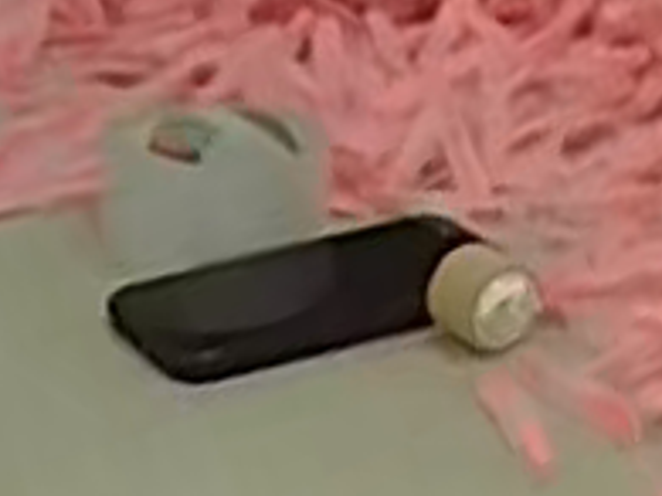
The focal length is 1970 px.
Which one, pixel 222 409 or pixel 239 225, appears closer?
pixel 222 409

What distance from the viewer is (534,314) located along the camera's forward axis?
29.24 inches

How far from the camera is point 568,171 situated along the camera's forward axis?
89.2 cm

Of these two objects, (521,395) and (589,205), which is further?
(589,205)

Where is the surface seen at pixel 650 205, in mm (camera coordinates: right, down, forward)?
(139, -19, 853)

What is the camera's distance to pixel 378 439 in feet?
2.25

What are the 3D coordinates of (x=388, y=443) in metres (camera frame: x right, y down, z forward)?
(0.020, 0.067, 0.685)

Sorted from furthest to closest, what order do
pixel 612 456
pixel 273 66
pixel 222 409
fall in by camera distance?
pixel 273 66, pixel 222 409, pixel 612 456

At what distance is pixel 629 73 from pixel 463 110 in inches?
3.30

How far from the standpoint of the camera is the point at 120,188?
86.5 centimetres

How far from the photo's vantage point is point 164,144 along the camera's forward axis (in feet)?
2.85

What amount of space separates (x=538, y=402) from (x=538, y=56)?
33.4 centimetres

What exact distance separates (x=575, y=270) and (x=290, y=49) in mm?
268

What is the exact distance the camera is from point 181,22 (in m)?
1.03

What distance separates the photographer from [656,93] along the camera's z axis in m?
0.94

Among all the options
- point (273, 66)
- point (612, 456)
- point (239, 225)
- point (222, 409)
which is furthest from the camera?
point (273, 66)

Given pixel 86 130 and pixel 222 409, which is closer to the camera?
pixel 222 409

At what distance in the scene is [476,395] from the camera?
2.329 feet

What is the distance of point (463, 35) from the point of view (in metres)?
1.00

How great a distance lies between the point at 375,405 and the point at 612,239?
157mm

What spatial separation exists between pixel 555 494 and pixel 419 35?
0.42 meters

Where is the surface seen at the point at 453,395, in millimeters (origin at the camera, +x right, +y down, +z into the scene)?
(44, 54, 717)

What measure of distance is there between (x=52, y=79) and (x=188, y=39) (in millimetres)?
74
